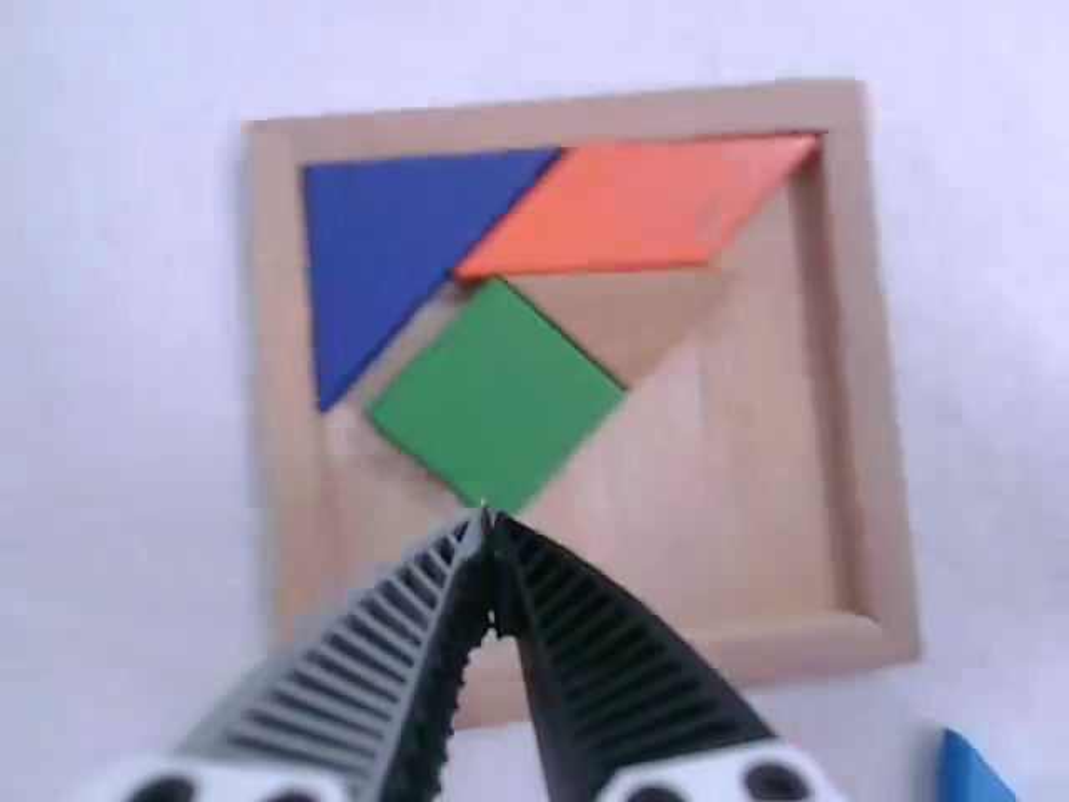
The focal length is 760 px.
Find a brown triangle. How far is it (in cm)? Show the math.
Position in the image: (627, 308)
Edge pixels: (618, 274), (623, 381)
Apparent size = √((623 − 618)² + (381 − 274)²) = 107 px
True size ≈ 2.0 cm
Distance from the camera = focal length × true size / apparent size = 760 × 2.0 / 107 = 14.2 cm
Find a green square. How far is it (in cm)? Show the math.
Position in the image: (493, 393)
Edge pixels: (431, 472), (560, 332)
Apparent size = √((560 − 431)² + (472 − 332)²) = 190 px
True size ≈ 3.5 cm
Distance from the camera = focal length × true size / apparent size = 760 × 3.5 / 190 = 14.0 cm
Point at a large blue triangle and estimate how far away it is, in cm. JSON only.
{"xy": [393, 234], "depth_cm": 13.7}
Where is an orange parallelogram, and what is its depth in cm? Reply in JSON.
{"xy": [643, 204], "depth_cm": 13.9}
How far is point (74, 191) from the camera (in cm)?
13.9
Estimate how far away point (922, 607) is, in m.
0.145
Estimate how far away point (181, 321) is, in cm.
14.3
